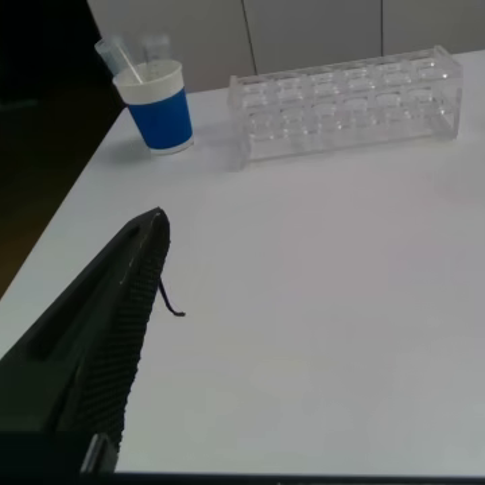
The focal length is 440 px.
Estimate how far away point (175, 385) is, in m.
0.29
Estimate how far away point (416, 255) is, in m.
0.34
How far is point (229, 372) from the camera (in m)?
0.29
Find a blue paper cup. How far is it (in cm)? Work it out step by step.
Pixel: (154, 99)
Opposite edges: (145, 66), (173, 152)
Size in the image = √((173 - 145)² + (152 - 66)²) = 90 px
Real size ≈ 10.0 cm
Depth = focal length × real size / size in the image = 440 × 10.0 / 90 = 48.9 cm
